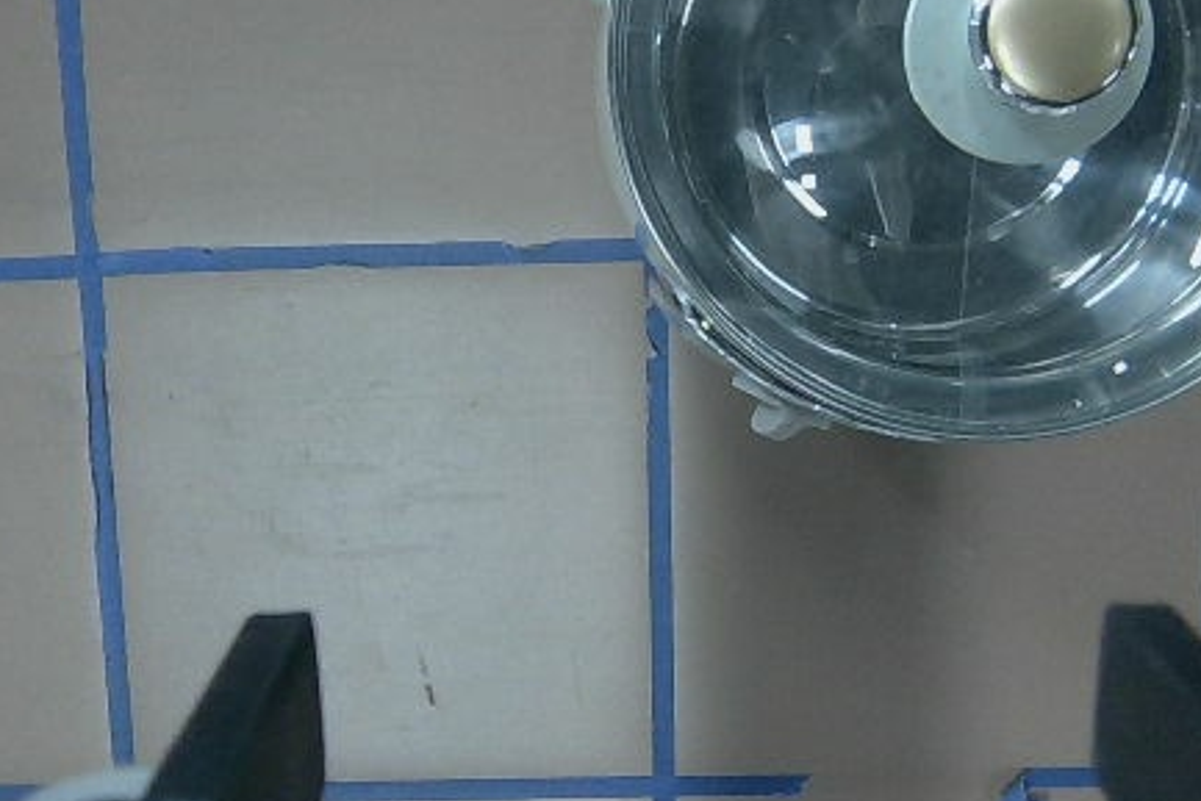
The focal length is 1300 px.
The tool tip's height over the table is 387 mm.
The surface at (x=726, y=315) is 128 mm above the table.
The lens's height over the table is 540 mm.
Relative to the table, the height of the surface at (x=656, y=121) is 126 mm.
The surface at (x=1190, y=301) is 122 mm above the table.
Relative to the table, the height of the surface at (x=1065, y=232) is 85 mm.
